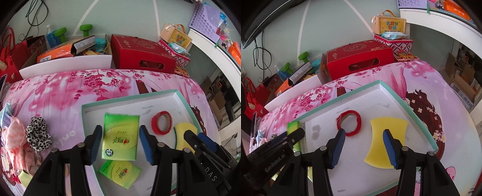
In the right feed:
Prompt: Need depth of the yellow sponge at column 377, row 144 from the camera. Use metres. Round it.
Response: 0.17

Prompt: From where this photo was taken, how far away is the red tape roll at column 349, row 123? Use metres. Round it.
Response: 0.22

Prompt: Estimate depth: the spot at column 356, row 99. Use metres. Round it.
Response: 0.26

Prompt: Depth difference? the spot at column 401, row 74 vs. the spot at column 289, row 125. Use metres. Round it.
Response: 0.16

